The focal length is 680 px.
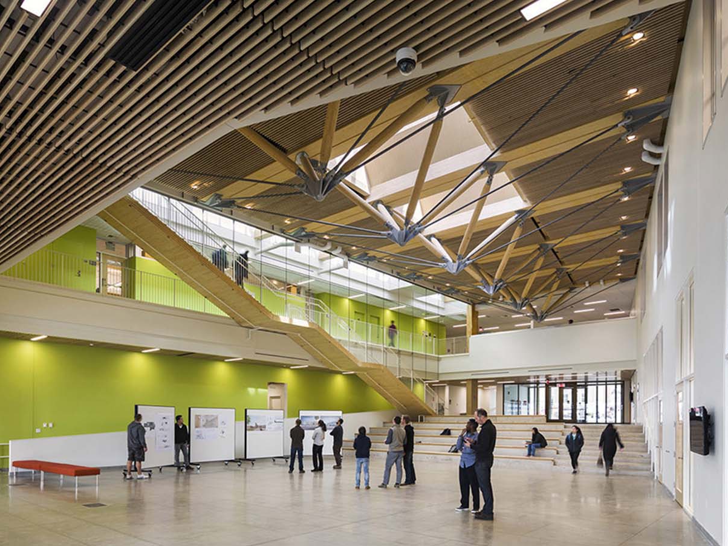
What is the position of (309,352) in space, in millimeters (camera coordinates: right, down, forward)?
(-2073, 3022, 25794)

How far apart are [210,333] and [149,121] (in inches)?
619

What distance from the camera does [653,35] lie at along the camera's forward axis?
10795 mm

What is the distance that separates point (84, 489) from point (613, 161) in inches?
548

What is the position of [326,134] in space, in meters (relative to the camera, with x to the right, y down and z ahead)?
(-0.70, -2.56, 12.60)

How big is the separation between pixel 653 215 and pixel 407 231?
6.58 metres

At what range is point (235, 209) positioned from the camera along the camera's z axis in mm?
18591

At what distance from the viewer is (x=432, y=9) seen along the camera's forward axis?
16.7ft

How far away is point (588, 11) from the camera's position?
206 inches

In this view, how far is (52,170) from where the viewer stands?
777cm

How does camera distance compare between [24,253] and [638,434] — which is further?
[638,434]

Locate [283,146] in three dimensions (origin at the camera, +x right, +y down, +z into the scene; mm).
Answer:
(-1709, -2675, 14414)

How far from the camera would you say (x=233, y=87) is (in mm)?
6133

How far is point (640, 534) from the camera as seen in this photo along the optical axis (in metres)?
9.13

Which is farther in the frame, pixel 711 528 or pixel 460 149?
pixel 460 149

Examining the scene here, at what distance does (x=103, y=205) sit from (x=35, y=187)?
1.04m

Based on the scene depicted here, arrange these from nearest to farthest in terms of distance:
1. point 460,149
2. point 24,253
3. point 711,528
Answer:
point 711,528 < point 24,253 < point 460,149

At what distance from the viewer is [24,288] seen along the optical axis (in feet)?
56.5

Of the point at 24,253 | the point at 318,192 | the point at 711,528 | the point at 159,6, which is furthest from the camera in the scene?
the point at 318,192

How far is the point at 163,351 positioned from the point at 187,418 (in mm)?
2783

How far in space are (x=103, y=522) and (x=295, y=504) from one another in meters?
3.29

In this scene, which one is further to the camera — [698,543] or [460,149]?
[460,149]

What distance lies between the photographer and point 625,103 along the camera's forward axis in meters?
13.3
